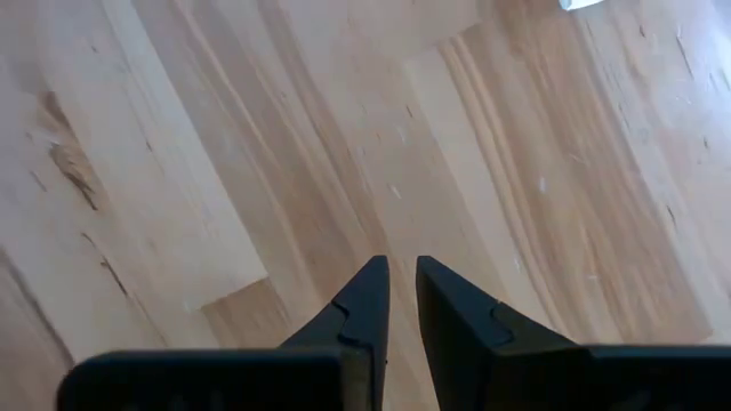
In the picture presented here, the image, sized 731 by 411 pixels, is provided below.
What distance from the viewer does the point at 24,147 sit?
148 mm

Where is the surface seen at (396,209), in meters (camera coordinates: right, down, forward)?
(0.011, 0.001, 0.157)

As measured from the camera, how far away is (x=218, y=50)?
15.0 centimetres

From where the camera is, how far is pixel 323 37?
0.499 feet

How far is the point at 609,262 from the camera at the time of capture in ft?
0.533

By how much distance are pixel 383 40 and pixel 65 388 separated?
0.151m

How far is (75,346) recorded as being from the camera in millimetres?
153

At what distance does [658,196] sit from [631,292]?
0.044 meters

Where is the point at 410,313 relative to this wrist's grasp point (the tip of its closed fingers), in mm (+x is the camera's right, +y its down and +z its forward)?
(7, 28, 52)

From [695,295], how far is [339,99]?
18.1cm

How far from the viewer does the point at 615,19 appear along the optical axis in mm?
157

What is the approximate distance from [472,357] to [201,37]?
15.5 centimetres

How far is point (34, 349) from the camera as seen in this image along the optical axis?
0.498ft

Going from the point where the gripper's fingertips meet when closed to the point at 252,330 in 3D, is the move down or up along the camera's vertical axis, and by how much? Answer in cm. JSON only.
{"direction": "down", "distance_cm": 3.5}

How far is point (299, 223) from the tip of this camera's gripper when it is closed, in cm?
6.2

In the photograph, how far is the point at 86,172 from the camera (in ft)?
0.490

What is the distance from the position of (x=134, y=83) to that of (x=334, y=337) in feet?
0.476

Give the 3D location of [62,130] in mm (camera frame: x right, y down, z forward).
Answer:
(-125, -31, 148)

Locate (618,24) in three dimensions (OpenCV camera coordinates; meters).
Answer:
(0.107, -0.078, 0.158)

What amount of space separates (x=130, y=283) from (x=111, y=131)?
2.48 inches

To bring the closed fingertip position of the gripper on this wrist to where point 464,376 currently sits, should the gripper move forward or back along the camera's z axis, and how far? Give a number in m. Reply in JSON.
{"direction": "back", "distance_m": 0.041}

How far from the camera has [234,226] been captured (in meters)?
0.154
